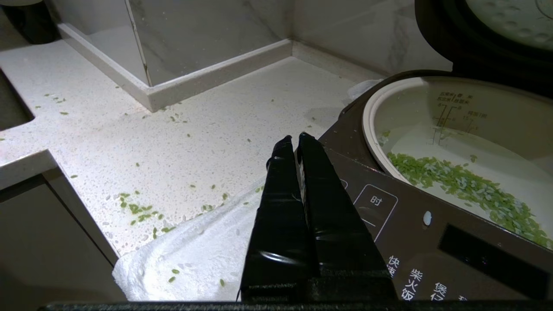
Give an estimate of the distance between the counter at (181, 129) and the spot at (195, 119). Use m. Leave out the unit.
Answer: 0.038
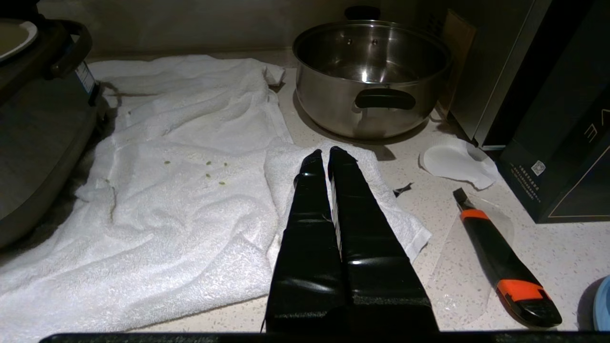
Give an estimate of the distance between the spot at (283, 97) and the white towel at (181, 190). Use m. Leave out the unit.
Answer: 0.282
